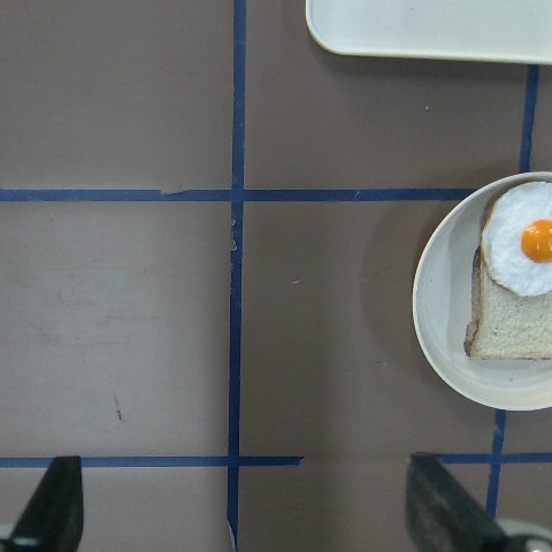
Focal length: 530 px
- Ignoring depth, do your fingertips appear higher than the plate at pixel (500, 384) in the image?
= no
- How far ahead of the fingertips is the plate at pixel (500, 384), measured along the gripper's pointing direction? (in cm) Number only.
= 30.1
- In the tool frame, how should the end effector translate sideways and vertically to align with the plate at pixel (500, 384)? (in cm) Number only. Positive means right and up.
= (24.9, -7.0)
